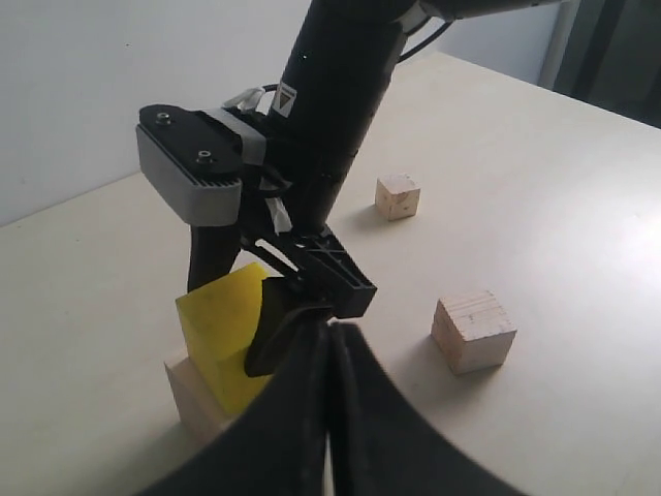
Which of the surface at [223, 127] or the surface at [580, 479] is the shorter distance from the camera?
the surface at [223, 127]
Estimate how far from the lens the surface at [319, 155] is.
290 millimeters
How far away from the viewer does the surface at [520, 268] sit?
558 millimeters
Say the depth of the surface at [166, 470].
383 millimeters
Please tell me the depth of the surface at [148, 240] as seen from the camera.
586 millimeters
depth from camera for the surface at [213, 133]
273 millimeters
